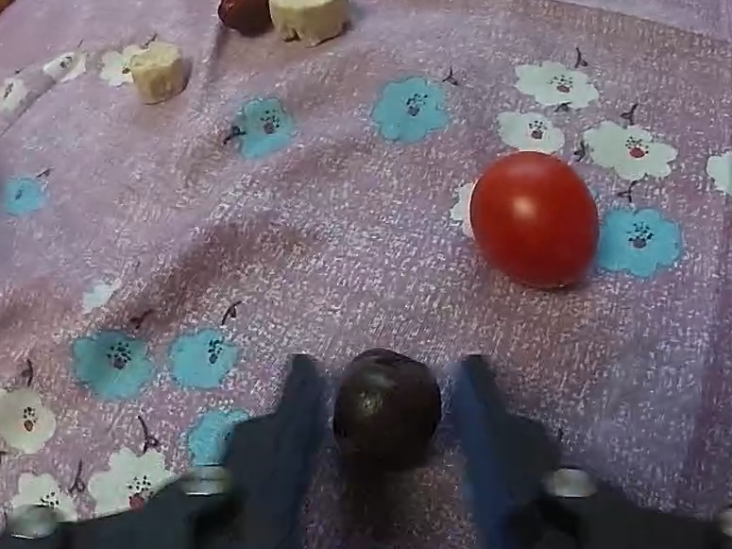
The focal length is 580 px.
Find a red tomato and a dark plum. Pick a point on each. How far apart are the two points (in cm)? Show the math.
Red tomato: pixel (535, 218), depth ≈ 12.4 cm
Dark plum: pixel (386, 409), depth ≈ 10.7 cm
Offset in the image plane ≈ 4.9 cm
Depth offset = 12.4 - 10.7 = 1.7 cm
Distance = sqrt(offset in the image plane^2 + depth offset^2) = sqrt(4.9^2 + 1.7^2) = 5.2 cm
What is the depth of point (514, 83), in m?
0.178
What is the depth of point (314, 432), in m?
0.100
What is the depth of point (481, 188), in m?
0.133
